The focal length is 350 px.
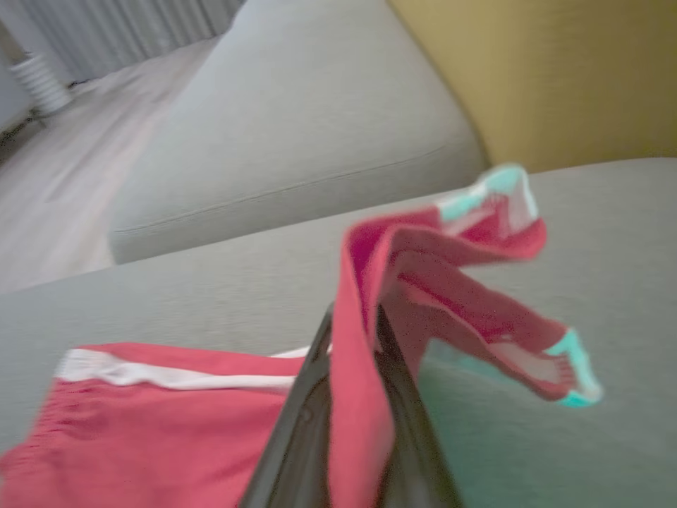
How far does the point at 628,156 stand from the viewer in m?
0.374

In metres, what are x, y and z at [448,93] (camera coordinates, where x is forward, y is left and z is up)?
(0.532, -0.164, 0.239)

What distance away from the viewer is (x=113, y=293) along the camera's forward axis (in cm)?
32.4

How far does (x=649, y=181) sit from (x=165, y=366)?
1.251 feet

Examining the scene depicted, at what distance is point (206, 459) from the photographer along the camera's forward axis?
0.152 m

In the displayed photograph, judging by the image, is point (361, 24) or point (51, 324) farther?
point (361, 24)

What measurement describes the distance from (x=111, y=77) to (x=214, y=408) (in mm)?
3870

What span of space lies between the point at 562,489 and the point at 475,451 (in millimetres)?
38

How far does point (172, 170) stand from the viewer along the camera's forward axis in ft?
1.747

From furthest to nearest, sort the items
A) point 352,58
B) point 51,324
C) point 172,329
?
1. point 352,58
2. point 51,324
3. point 172,329

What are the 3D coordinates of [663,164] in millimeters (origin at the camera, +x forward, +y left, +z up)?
(294, -286, 80)

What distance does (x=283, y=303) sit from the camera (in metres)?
0.255

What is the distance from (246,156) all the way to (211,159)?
0.196 feet

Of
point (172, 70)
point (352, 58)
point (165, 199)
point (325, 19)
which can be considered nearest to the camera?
point (165, 199)

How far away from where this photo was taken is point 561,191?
0.937ft

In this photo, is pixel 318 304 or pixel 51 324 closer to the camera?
pixel 318 304

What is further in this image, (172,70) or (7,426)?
(172,70)

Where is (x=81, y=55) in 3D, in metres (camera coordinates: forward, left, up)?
(3.256, 2.316, 1.789)

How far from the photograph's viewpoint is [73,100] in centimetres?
293.4

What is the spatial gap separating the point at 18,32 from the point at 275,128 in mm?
3536

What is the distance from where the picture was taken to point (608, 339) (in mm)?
179

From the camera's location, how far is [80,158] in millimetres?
1877

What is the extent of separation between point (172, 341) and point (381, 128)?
0.364 m
